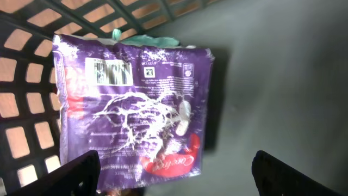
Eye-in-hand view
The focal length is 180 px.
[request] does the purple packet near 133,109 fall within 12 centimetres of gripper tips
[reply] Yep
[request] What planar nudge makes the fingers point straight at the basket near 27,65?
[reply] The in-plane displacement between the gripper axis and the basket near 27,65 amounts to 13.7 centimetres to the left and 2.8 centimetres up.
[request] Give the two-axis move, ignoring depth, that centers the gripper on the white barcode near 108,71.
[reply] The gripper is lined up with the white barcode near 108,71 once it moves 4.8 centimetres to the left and 3.3 centimetres up.
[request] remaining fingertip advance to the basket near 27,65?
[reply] The forward offset of the basket near 27,65 from the gripper's fingertips along the tool axis is 8.9 centimetres.
